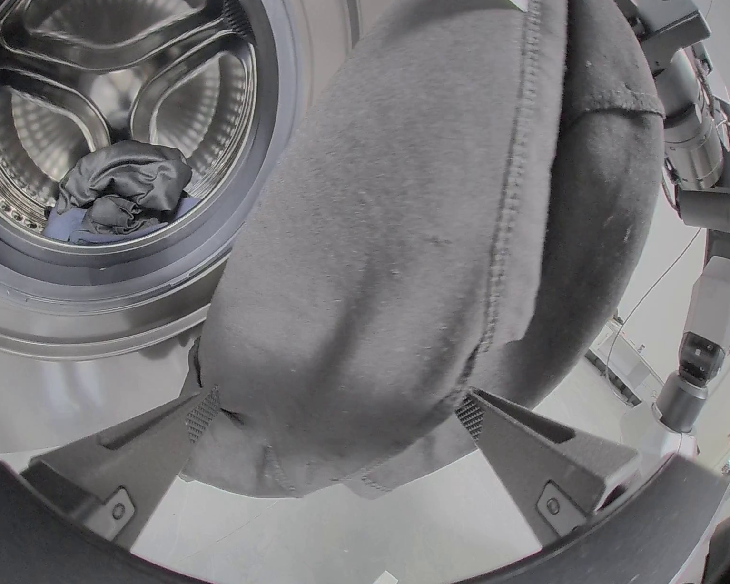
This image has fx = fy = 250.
> From the camera, how far is the surface at (104, 202)?
7.2 in
> How far does the camera sit from the surface at (137, 113)?
8.6 in
> Measure the surface at (104, 202) to the surface at (184, 284), straight line.
6.2 in
> Camera distance of the surface at (113, 231)?
7.5 in
> What is the distance between the camera and the surface at (142, 98)?
8.3 in
> Depth estimate for the surface at (119, 208), please.
7.7 in
> i need the depth for the surface at (175, 273)
7.9 in
